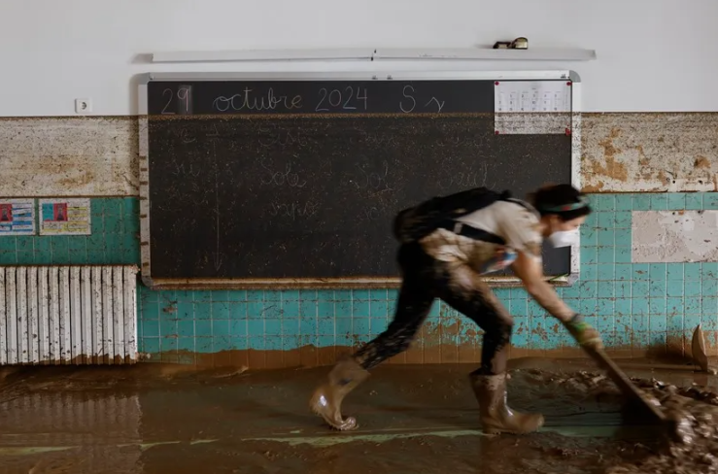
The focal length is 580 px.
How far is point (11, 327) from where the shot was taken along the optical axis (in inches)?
148

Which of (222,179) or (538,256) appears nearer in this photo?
(538,256)

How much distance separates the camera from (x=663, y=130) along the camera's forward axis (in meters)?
3.82

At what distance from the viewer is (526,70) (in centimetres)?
374

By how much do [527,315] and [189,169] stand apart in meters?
2.43

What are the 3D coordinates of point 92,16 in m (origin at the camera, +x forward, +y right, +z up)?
(3.79, -1.74, 1.44)

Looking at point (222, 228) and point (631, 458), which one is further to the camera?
point (222, 228)

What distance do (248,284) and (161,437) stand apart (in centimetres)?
126

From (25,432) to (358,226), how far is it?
6.99 ft

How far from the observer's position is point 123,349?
3769mm

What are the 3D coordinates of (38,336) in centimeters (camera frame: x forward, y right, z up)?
(377, -206, -64)

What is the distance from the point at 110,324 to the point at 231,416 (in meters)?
1.25

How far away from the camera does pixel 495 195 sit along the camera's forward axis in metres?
2.50

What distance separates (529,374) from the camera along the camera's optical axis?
350cm

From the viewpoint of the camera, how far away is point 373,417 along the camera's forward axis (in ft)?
9.67

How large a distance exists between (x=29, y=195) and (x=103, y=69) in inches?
38.1

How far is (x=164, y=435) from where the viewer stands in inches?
109

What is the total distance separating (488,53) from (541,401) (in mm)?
2167

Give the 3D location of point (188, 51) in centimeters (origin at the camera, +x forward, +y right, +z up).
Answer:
(375, -110, 120)

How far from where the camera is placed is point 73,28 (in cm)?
379
